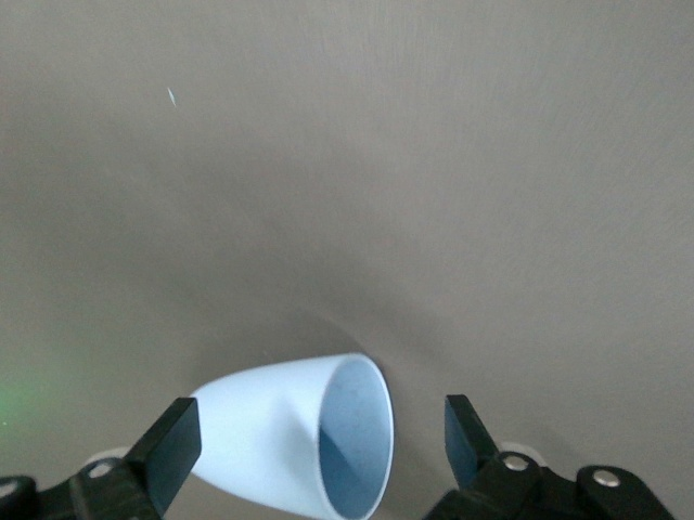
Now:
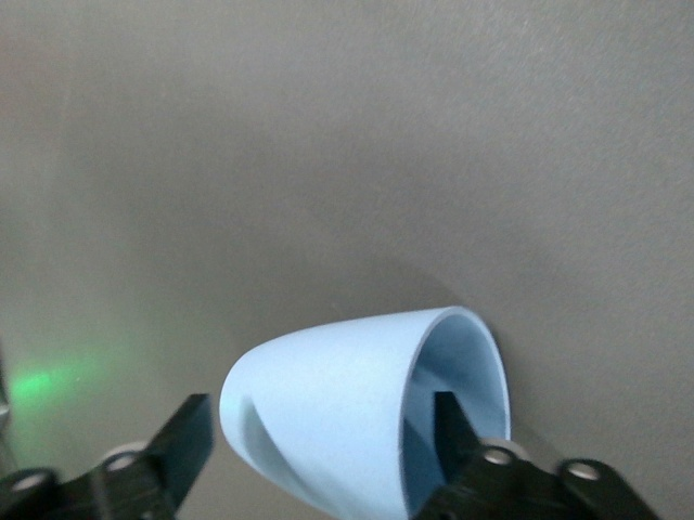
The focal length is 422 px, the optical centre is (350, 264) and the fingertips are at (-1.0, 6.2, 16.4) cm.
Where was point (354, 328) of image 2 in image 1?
[281, 370]
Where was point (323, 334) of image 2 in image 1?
[258, 374]
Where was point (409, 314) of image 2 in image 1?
[322, 359]
